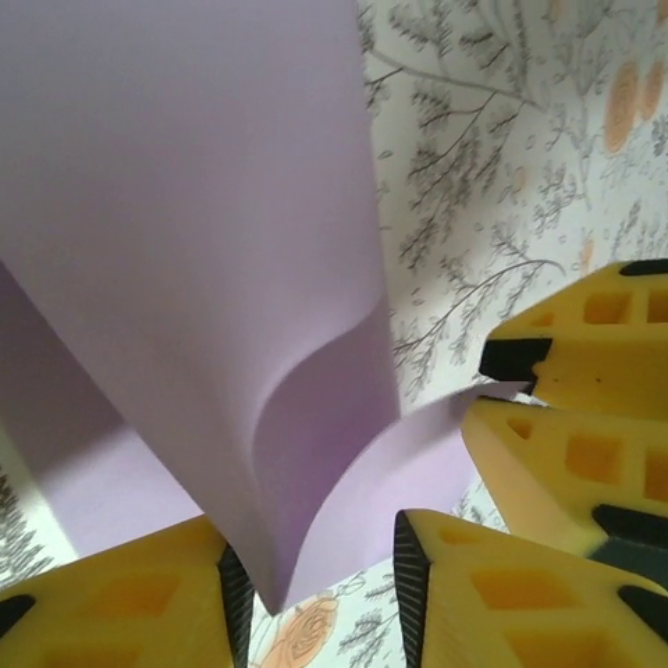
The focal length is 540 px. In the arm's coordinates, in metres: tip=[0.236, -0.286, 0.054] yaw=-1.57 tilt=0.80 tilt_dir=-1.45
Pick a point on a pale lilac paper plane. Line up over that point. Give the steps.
Pale lilac paper plane: pixel (160, 163)
Where the gripper would land: (194, 447)
Offset right in the image ≈ -0.001 m
Offset up in the image ≈ 0.060 m
Image right, in the arm's axes = (cos(yaw), sin(yaw)) = (cos(-1.57), sin(-1.57)) = (0.001, -1.000)
Image up, in the arm's axes = (-sin(yaw), cos(yaw)) = (1.000, 0.001)
Move = offset right × image right + offset up × image up = -0.001 × (0.001, -1.000) + 0.060 × (1.000, 0.001) = (0.060, 0.001) m
Goal = tip + move = (0.236, -0.286) + (0.060, 0.001) = (0.296, -0.285) m
Length of the move = √(0.060² + 0.001²) = 0.060 m
Lined up already (within 0.02 m)? 0.060 ≥ 0.02, so no
